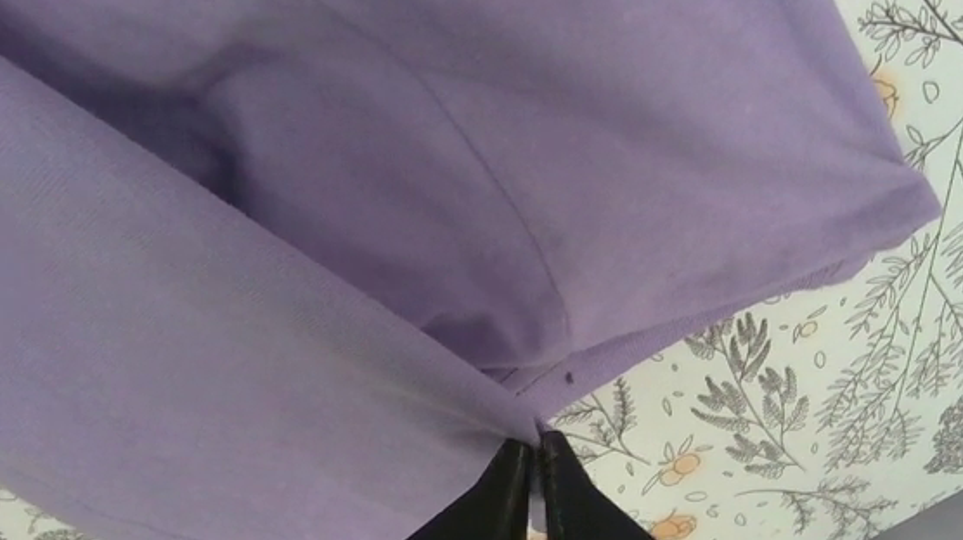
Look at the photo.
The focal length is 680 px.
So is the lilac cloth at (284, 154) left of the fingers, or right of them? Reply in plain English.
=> From what I can see, left.
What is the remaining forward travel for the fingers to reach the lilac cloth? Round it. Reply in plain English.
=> That'd be 2 inches.
